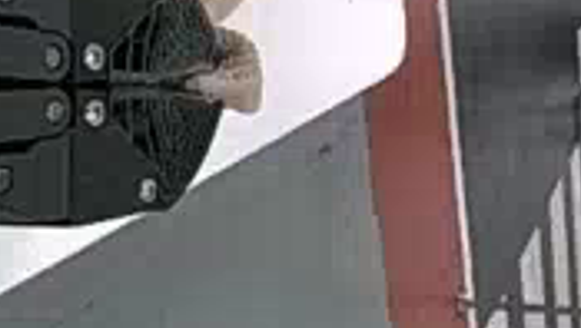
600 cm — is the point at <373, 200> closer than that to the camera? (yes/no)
yes
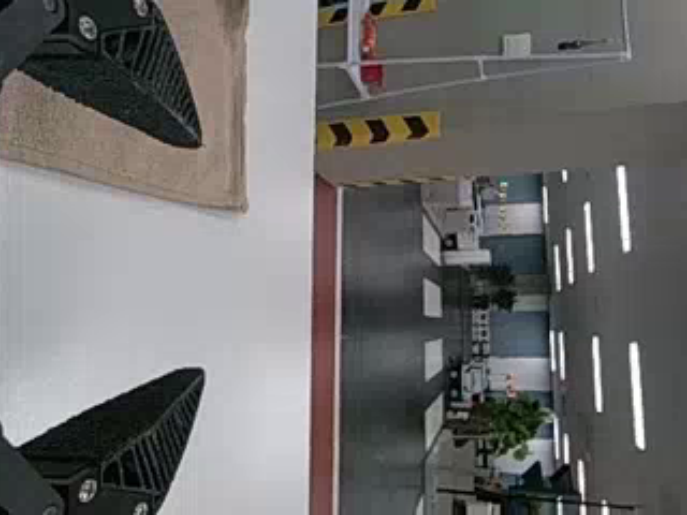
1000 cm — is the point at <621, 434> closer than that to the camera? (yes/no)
yes
